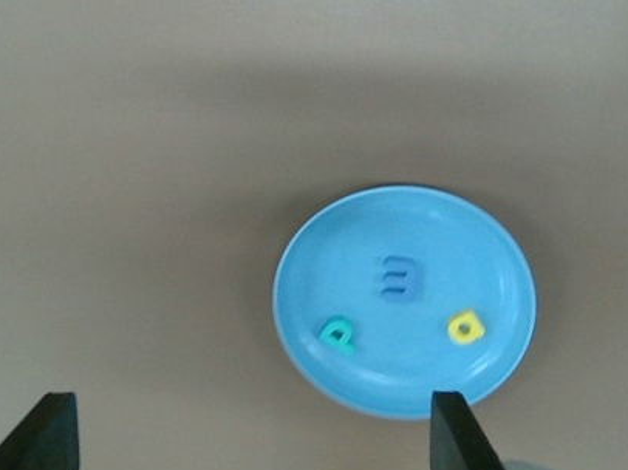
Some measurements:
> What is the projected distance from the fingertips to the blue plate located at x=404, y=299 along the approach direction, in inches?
The blue plate located at x=404, y=299 is 11.8 in ahead.
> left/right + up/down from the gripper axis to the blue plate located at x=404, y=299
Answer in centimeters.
It's 9.6 cm right and 5.9 cm down.
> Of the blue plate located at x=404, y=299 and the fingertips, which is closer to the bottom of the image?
The fingertips are closer to the bottom edge than the blue plate located at x=404, y=299.
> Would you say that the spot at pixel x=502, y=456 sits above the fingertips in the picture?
No.
